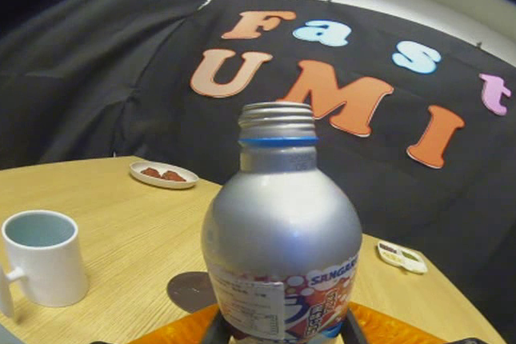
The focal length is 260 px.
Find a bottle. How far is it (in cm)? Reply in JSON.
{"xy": [282, 231], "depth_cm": 8.7}
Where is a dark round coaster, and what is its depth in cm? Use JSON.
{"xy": [190, 290], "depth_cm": 29.9}
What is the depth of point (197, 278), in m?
0.33
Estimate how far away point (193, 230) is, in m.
0.48
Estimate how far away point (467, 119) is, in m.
0.73
